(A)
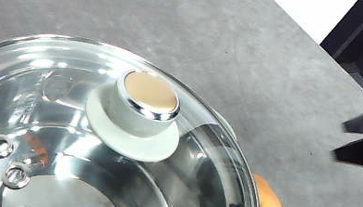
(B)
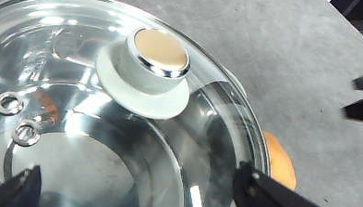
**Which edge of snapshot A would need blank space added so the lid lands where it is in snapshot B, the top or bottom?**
bottom

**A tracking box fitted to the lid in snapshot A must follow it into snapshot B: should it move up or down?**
up

